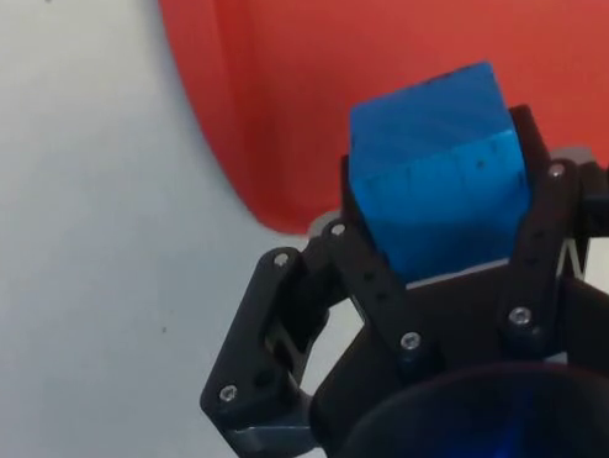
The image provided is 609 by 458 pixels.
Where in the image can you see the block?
(439, 200)

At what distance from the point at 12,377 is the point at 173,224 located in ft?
0.48

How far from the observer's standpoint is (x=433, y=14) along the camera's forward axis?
0.35 m

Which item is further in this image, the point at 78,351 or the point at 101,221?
the point at 78,351

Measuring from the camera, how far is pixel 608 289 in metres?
0.43

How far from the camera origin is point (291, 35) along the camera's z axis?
0.36 m

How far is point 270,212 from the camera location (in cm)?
38.7

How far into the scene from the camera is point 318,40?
0.36m

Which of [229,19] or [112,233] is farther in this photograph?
[112,233]

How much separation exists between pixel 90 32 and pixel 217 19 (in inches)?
2.66

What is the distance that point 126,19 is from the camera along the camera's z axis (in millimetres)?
355

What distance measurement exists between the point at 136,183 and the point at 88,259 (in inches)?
2.19

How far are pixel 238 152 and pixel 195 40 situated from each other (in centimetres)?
5.7

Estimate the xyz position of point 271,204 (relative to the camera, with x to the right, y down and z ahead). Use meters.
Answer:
(-0.017, -0.013, 0.387)

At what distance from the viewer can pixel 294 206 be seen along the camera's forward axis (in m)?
0.39

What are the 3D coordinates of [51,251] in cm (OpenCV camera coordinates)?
(-13.7, 1.2, 41.4)

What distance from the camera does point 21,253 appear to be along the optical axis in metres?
0.41

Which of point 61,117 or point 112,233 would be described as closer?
point 61,117
